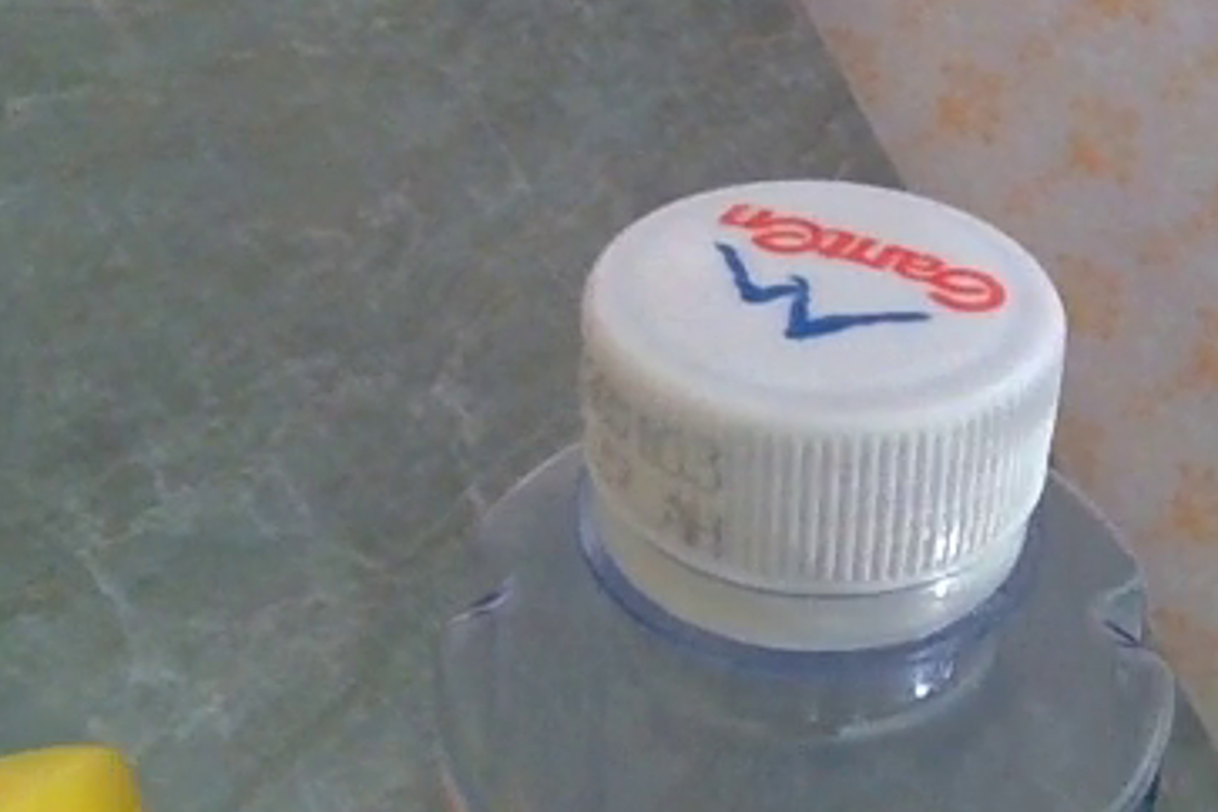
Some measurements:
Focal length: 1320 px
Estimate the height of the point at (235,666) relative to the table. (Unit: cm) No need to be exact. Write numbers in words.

Zero centimetres

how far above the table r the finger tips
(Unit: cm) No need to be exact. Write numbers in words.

Thirty-six centimetres

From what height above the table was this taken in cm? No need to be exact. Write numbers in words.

Forty-three centimetres

